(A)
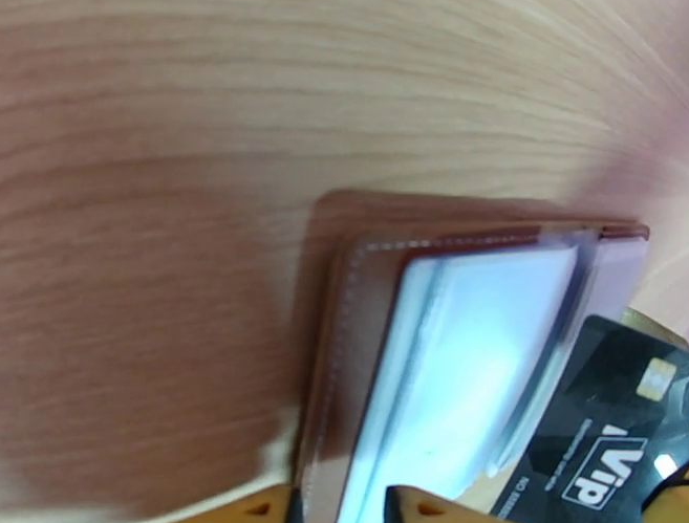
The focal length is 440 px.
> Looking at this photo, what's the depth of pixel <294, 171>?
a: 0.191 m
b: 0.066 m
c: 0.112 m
b: 0.066 m
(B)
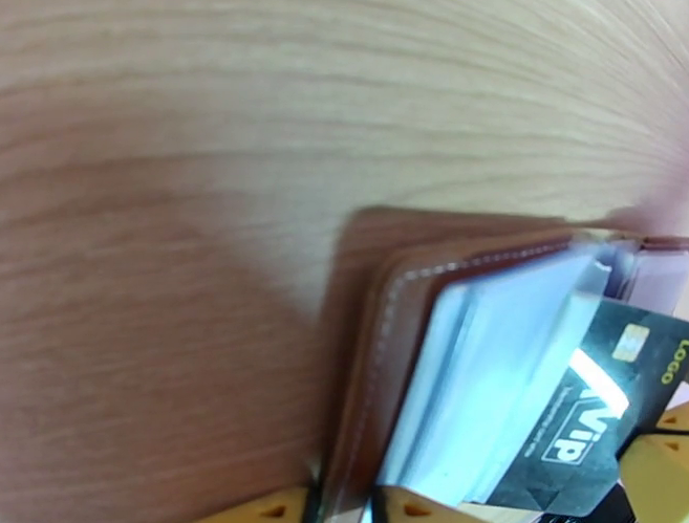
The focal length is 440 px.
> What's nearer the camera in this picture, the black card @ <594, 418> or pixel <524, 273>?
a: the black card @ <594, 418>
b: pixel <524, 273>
b: pixel <524, 273>
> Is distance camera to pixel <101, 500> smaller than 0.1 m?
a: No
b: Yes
b: Yes
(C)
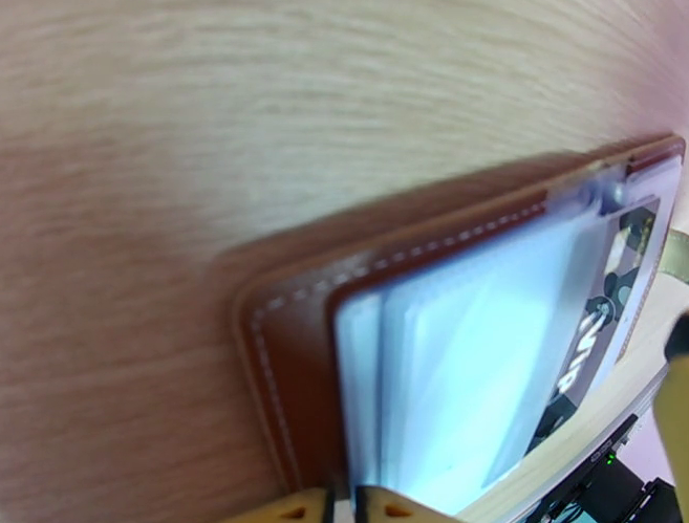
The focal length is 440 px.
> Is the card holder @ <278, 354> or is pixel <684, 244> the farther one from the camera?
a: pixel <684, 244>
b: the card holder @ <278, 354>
a: pixel <684, 244>
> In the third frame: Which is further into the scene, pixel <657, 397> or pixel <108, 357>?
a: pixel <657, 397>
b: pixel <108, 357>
a: pixel <657, 397>
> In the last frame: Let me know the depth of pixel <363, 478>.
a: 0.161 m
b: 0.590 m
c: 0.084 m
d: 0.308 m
c: 0.084 m
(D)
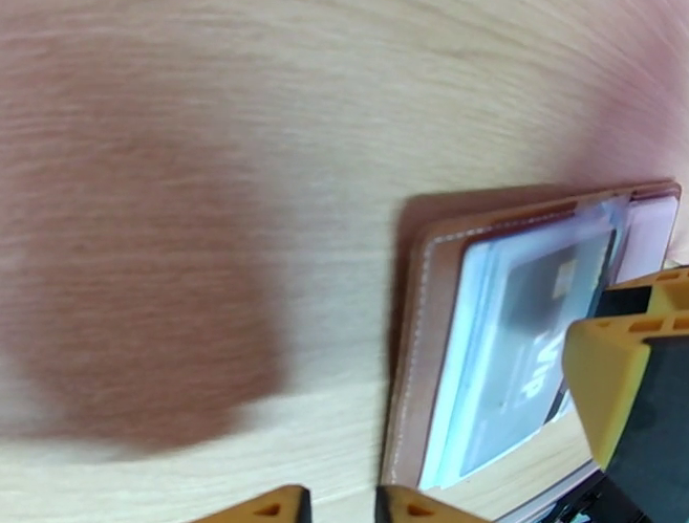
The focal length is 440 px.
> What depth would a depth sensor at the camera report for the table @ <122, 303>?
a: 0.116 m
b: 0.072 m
b: 0.072 m
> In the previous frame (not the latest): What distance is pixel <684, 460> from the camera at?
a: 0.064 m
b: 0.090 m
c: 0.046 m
a: 0.064 m
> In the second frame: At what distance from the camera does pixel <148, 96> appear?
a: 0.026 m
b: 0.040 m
b: 0.040 m
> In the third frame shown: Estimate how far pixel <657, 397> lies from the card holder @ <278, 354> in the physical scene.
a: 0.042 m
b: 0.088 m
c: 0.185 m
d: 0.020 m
b: 0.088 m
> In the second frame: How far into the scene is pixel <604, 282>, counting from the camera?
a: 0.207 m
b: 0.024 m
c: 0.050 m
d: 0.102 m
d: 0.102 m
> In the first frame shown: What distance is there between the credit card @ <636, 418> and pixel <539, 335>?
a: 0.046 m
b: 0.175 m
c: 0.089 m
a: 0.046 m
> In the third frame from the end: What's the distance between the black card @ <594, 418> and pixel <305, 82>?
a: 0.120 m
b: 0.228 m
a: 0.120 m
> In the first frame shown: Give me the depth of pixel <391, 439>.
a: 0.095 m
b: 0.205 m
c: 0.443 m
a: 0.095 m
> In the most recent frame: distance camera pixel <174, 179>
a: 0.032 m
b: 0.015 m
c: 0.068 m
c: 0.068 m
